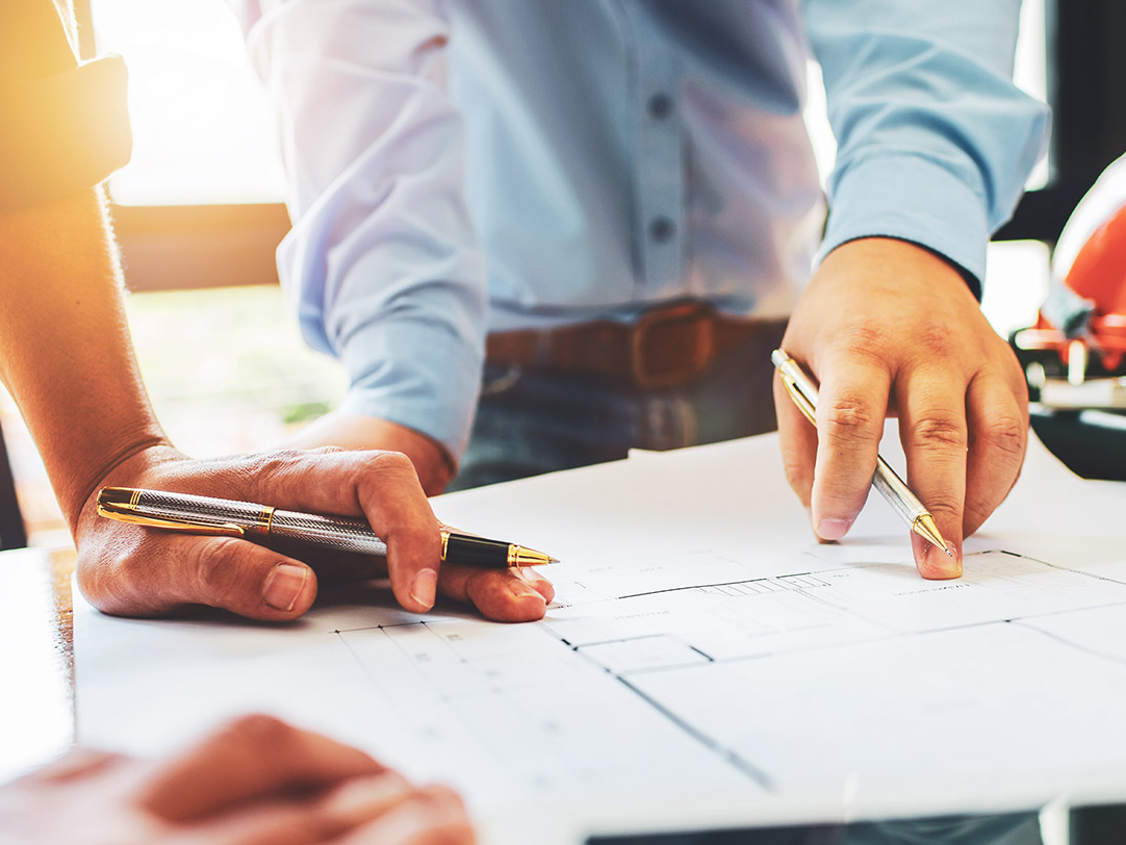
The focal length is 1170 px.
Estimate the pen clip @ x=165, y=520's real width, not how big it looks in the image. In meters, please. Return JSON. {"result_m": 0.004}
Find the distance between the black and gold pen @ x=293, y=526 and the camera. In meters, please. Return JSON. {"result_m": 0.353}
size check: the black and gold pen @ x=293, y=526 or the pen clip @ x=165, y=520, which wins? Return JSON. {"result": "black and gold pen"}
